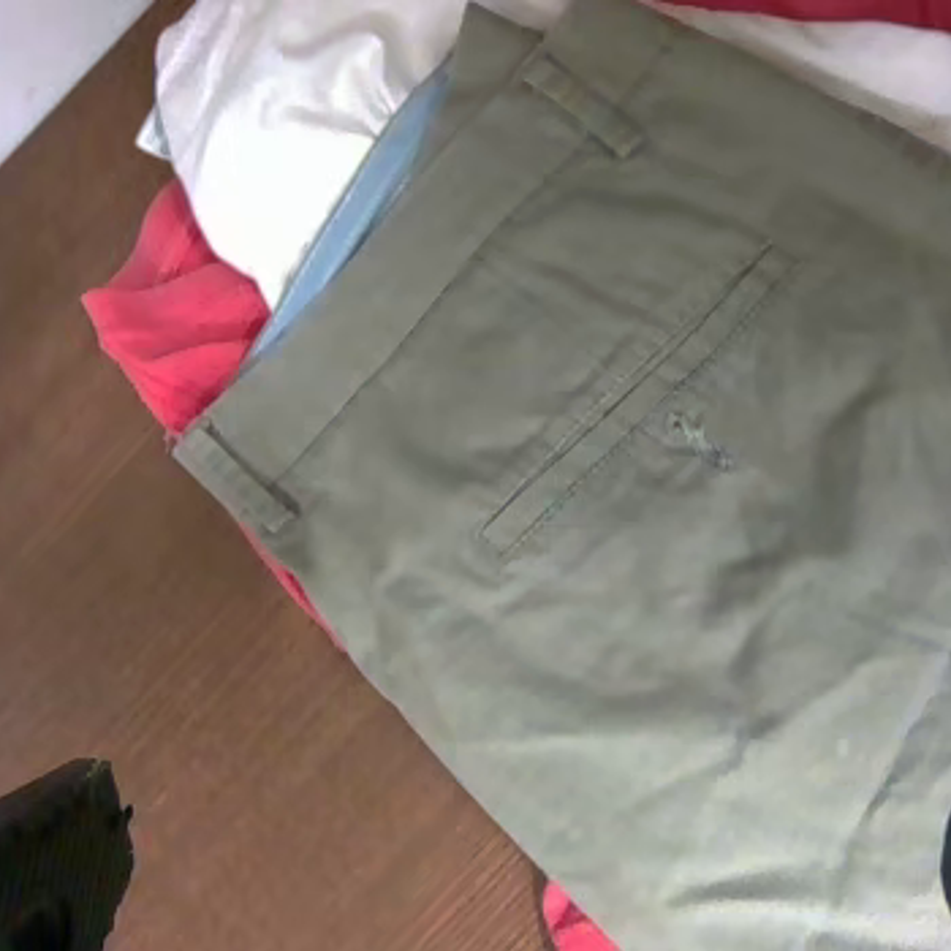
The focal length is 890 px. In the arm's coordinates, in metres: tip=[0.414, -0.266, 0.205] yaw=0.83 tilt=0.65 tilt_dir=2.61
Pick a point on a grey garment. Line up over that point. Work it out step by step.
Grey garment: at (794, 501)
Where the gripper would land: (628, 723)
Offset right in the image: about 0.052 m
Offset up in the image: about 0.066 m
Image right, in the arm's axes = (cos(yaw), sin(yaw)) = (cos(0.83), sin(0.83)) = (0.675, 0.738)
Image up, in the arm's axes = (-sin(yaw), cos(yaw)) = (-0.738, 0.675)
Move = offset right * image right + offset up * image up = 0.052 * (0.675, 0.738) + 0.066 * (-0.738, 0.675) = (-0.014, 0.083) m
Goal = tip + move = (0.414, -0.266) + (-0.014, 0.083) = (0.400, -0.183) m
Length of the move = sqrt((-0.014)^2 + 0.083^2) = 0.084 m
Already lined up (within 0.02 m)? 0.084 >= 0.02, so no
